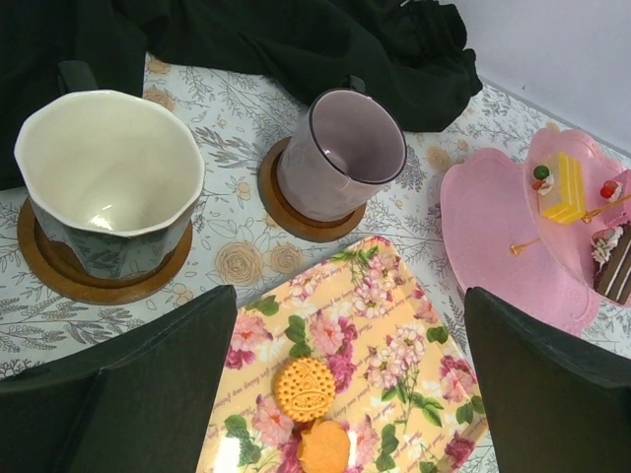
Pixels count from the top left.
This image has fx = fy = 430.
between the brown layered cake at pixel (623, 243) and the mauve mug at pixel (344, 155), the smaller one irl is the brown layered cake.
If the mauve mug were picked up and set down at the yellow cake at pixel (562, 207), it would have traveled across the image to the right.
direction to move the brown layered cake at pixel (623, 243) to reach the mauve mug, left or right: left
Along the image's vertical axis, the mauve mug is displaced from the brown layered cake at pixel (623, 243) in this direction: up.
